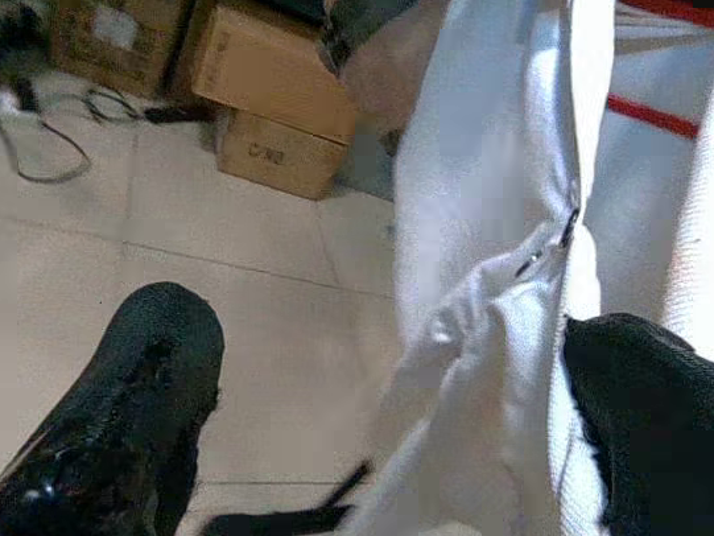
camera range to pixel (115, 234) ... 117 centimeters.
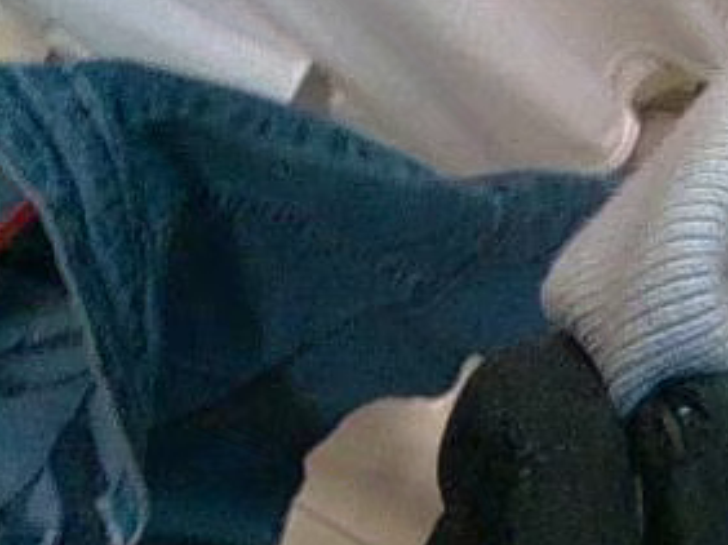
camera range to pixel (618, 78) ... 75 centimeters.
